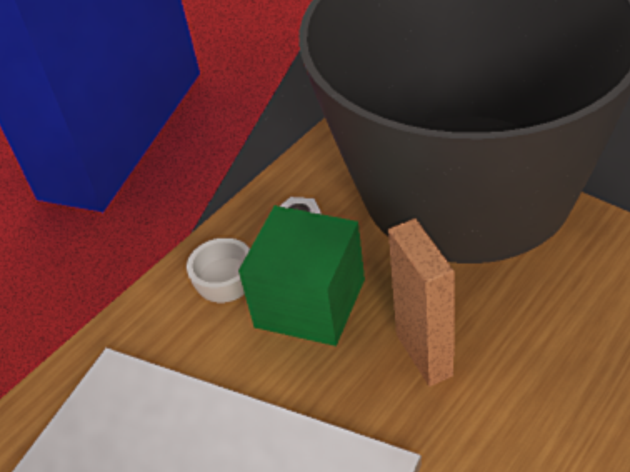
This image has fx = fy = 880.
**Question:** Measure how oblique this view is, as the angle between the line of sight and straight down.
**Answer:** roughly 44°

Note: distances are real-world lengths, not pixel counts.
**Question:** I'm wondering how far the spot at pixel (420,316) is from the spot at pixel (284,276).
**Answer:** roughly 78 millimeters

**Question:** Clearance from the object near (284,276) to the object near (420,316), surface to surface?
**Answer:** roughly 30 millimeters

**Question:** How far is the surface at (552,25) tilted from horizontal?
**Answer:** roughly 78°

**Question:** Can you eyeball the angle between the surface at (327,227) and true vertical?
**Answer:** roughly 90°

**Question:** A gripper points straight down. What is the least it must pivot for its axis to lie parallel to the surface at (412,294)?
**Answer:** roughly 0°

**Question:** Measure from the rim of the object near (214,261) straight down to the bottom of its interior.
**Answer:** roughly 13 millimeters

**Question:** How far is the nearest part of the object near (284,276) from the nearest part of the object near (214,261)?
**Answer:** roughly 11 millimeters

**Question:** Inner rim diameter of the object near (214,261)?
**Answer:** roughly 31 millimeters

